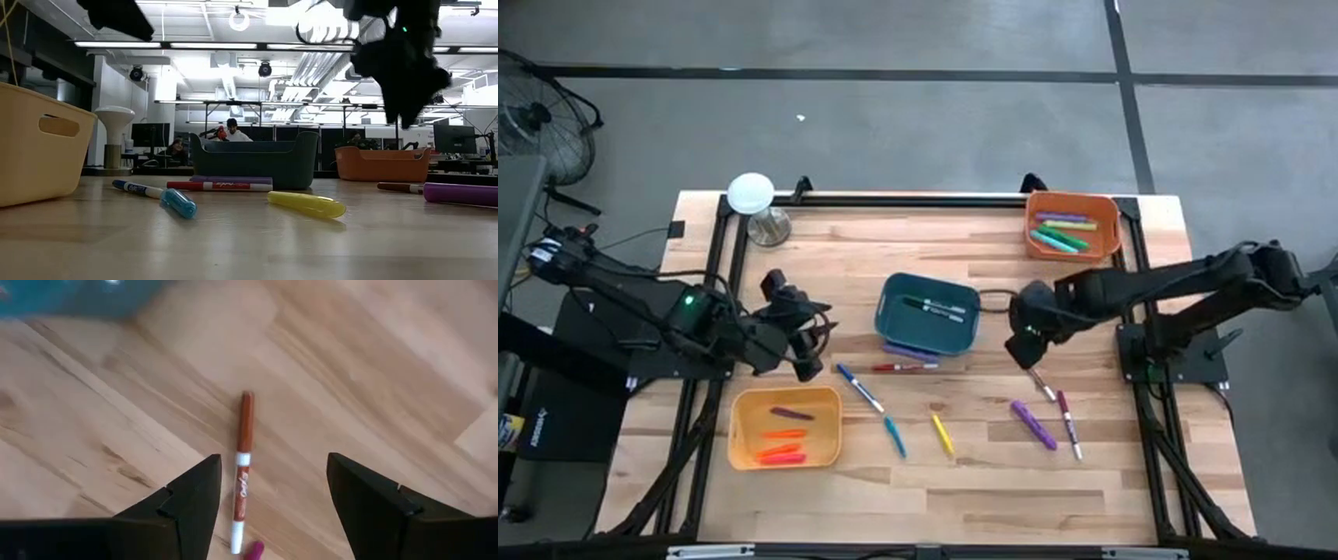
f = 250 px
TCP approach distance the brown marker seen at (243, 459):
3 inches
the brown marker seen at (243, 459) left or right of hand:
Left
